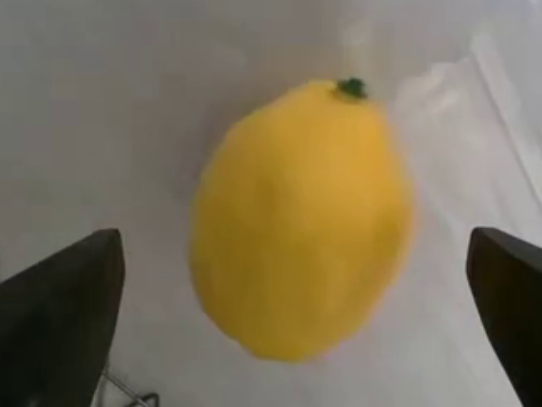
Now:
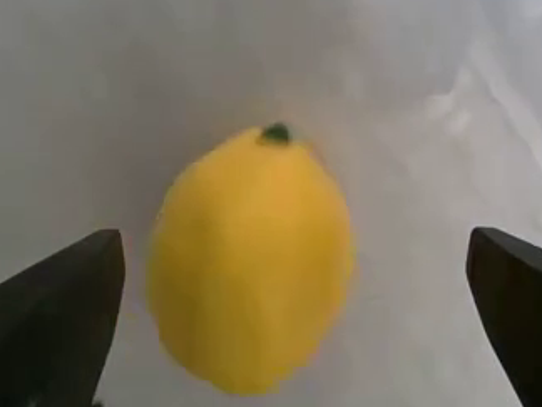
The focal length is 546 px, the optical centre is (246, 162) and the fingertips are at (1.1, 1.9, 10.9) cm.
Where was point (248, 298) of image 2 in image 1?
[316, 268]
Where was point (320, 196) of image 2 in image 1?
[394, 160]
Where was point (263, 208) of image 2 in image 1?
[338, 168]
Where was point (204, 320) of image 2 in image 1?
[266, 287]
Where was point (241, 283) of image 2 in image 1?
[307, 251]
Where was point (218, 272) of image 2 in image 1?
[281, 236]
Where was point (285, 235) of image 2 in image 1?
[359, 200]
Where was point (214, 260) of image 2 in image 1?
[279, 223]
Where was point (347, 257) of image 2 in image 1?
[410, 229]
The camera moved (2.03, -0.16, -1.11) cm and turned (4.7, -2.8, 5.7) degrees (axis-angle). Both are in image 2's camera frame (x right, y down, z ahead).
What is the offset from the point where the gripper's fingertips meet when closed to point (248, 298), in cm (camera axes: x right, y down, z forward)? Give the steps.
Match in image 1: (316, 268)
Lens distortion: small
With the camera's turn undone = (316, 268) rotated by (-4.7, 2.8, -5.7) degrees = (358, 307)
Shift in x = 358 - 248 = 110 px
Pixels from centre = 358 - 246 = 112 px
Depth = (focal length * move right - pixels from centre * move ahead) / shift = (546 * 2.03 - 112 * (-1.11)) / 110 = (1108.38 - (-124.32)) / 110 = 1232.7 / 110 = 11.2 cm
Right of the camera = (x - centre x) * depth / focal length = (248 - 246) * 11.2 / 546 = 0.0 cm
Down from the camera = (y - centre y) * depth / focal length = (298 - 162) * 11.2 / 546 = 2.8 cm
From the fingertips = (right, down, depth) - fingertips = (0.0, 2.8, 11.2) - (1.1, 1.9, 10.9) = (-1.1, 0.9, 0.3) cm
Would closing now pinch that exact spot? yes
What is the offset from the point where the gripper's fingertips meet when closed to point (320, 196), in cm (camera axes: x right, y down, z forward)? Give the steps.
Match in image 1: (394, 160)
Lens distortion: small
With the camera's turn undone = (394, 160) rotated by (-4.7, 2.8, -5.7) degrees = (425, 189)
Shift in x = 425 - 320 = 105 px
Pixels from centre = 425 - 246 = 179 px
Depth = (focal length * move right - pixels from centre * move ahead) / shift = (546 * 2.03 - 179 * (-1.11)) / 105 = (1108.38 - (-198.69)) / 105 = 1307.07 / 105 = 12.4 cm
Right of the camera = (x - centre x) * depth / focal length = (320 - 246) * 12.4 / 546 = 1.7 cm
Down from the camera = (y - centre y) * depth / focal length = (196 - 162) * 12.4 / 546 = 0.8 cm
From the fingertips = (right, down, depth) - fingertips = (1.7, 0.8, 12.4) - (1.1, 1.9, 10.9) = (0.6, -1.1, 1.5) cm
Would closing now pinch that exact spot? no
